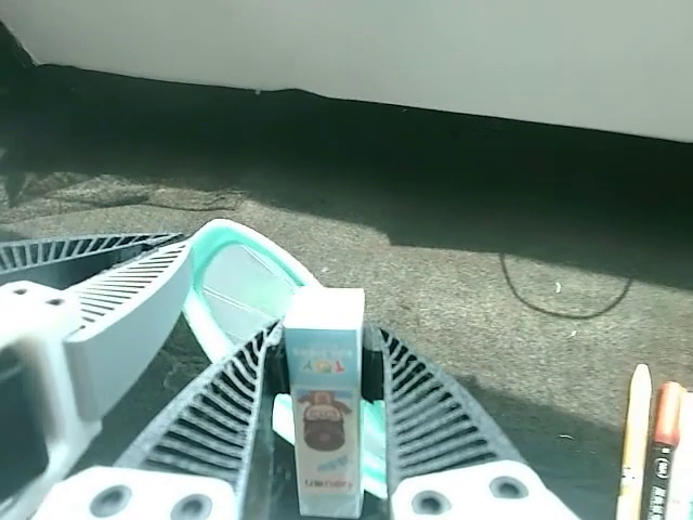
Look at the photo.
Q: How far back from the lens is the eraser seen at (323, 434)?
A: It's about 13.7 centimetres away.
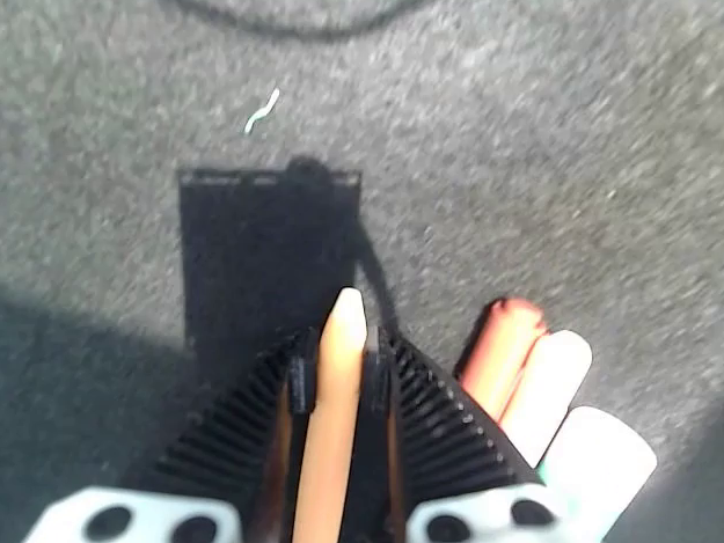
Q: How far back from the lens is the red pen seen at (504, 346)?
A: It's about 12.6 centimetres away.
